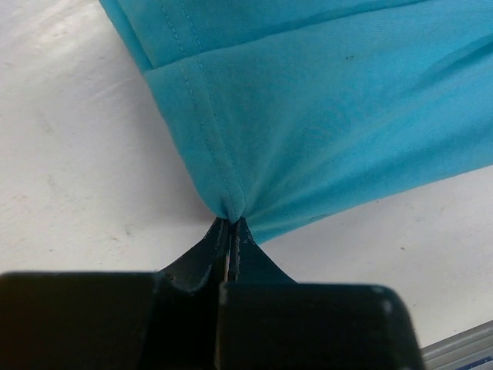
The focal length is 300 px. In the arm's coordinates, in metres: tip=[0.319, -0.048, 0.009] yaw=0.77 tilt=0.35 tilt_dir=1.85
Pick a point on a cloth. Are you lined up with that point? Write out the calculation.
Cloth: pixel (306, 111)
Spot straight below the gripper: (232, 219)
Error right in the picture ≈ 0.030 m
Error up in the picture ≈ 0.056 m
Picture right, in the arm's axes = (cos(yaw), sin(yaw)) = (cos(0.77), sin(0.77)) = (0.718, 0.696)
Picture up, in the arm's axes = (-sin(yaw), cos(yaw)) = (-0.696, 0.718)
Move = error right × picture right + error up × picture up = 0.030 × (0.718, 0.696) + 0.056 × (-0.696, 0.718) = (-0.017, 0.061) m
Target = tip + move = (0.319, -0.048) + (-0.017, 0.061) = (0.302, 0.013) m
Distance to move = √((-0.017)² + 0.061²) = 0.063 m
Lined up (within 0.02 m)? 0.063 ≥ 0.02, so no
